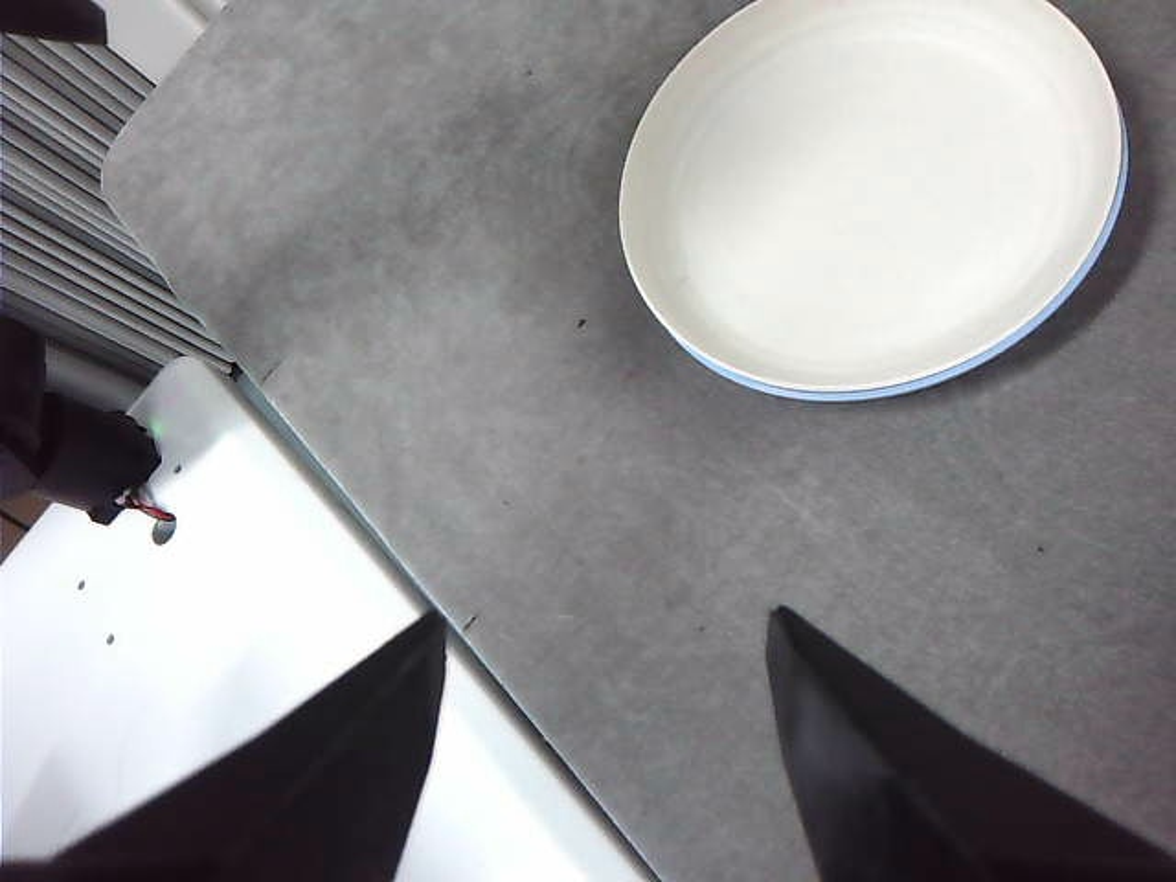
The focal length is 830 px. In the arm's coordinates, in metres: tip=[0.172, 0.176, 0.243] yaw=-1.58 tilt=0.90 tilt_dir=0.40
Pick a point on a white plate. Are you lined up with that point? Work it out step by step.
White plate: at (871, 188)
Where the gripper would land if it went straight down: (872, 751)
Error right in the image ≈ 0.032 m
Error up in the image ≈ 0.233 m
Image right, in the arm's axes = (cos(yaw), sin(yaw)) = (cos(-1.58), sin(-1.58)) = (-0.009, -1.000)
Image up, in the arm's axes = (-sin(yaw), cos(yaw)) = (1.000, -0.009)
Move = error right × image right + error up × image up = 0.032 × (-0.009, -1.000) + 0.233 × (1.000, -0.009) = (0.233, -0.034) m
Target = tip + move = (0.172, 0.176) + (0.233, -0.034) = (0.405, 0.142) m
Length of the move = √(0.233² + (-0.034)²) = 0.235 m
Lined up (within 0.02 m)? 0.235 ≥ 0.02, so no
